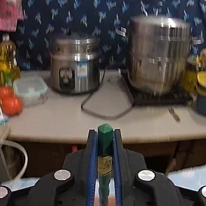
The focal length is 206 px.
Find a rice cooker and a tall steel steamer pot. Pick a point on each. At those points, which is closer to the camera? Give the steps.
Rice cooker: at (76, 72), depth: about 89.8 cm
Tall steel steamer pot: at (159, 55), depth: about 79.6 cm
Compare the depths: 79.6 < 89.8
Closer: tall steel steamer pot
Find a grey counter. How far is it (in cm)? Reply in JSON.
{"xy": [137, 125], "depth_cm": 74.5}
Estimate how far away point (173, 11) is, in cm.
108.8
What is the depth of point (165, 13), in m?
1.095
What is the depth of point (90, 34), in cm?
103.2
